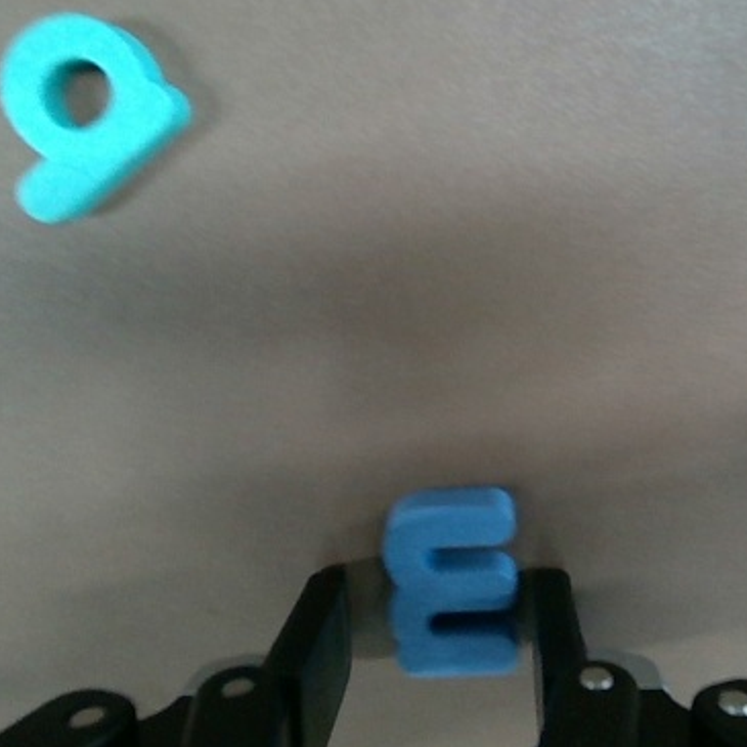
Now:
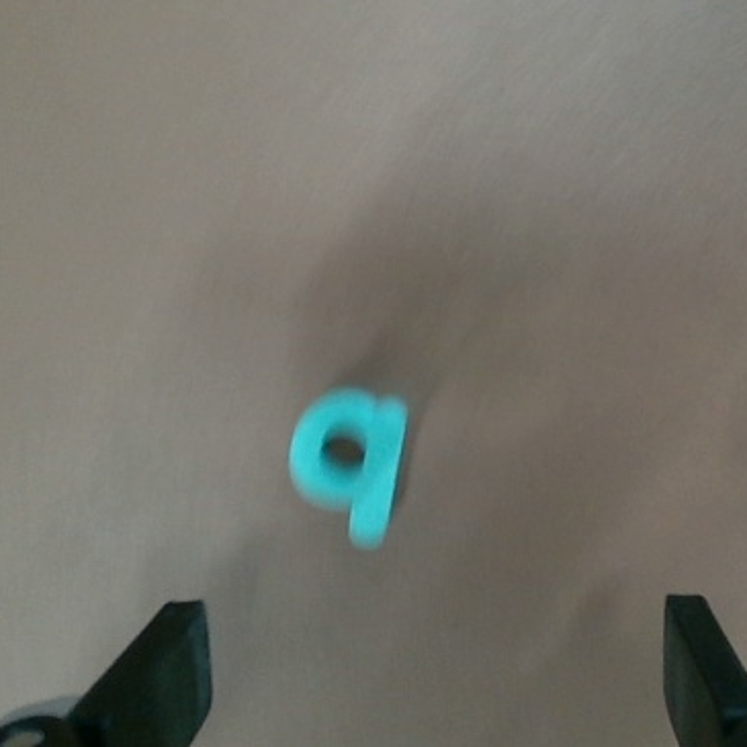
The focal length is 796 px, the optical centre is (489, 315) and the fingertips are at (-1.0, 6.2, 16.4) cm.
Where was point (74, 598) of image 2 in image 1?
out of view
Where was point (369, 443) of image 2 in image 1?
[113, 109]
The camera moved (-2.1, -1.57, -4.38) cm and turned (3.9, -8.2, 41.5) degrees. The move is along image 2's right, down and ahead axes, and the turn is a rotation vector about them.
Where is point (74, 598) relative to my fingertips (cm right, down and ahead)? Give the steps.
Match in image 1: out of view, so can't triangulate
Depth by eye ≈ 19.0 cm
Right of the camera = (x − centre x) × depth / focal length = (74 − 489) × 19.0 / 796 = -9.9 cm
Down from the camera = (y − centre y) × depth / focal length = (598 − 315) × 19.0 / 796 = 6.8 cm
From the fingertips = (right, down, depth) − fingertips = (-9.9, 6.8, 19.0) − (-1.0, 6.2, 16.4) = (-8.9, 0.6, 2.6) cm
If I closed now, would that point be between the fingertips? no
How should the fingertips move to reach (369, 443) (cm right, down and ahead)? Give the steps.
Match in image 1: (113, 109)
Lens distortion: small
With the camera's turn undone = (113, 109) rotated by (-3.9, 8.2, -41.5) degrees = (217, 414)
Shift in x = 217 − 369 = -152 px
Pixels from centre = 217 − 489 = -272 px
Depth = (focal length × move right − pixels from centre × move ahead) / shift = (796 × (-2.1) − (-272) × (-4.38)) / (-152) = (-1671.6 − 1191.36) / (-152) = -2862.96 / (-152) = 18.8 cm
Right of the camera = (x − centre x) × depth / focal length = (369 − 489) × 18.8 / 796 = -2.8 cm
Down from the camera = (y − centre y) × depth / focal length = (443 − 315) × 18.8 / 796 = 3.0 cm
From the fingertips = (right, down, depth) − fingertips = (-2.8, 3.0, 18.8) − (-1.0, 6.2, 16.4) = (-1.8, -3.2, 2.4) cm
If I closed now, would that point be between the fingertips? no
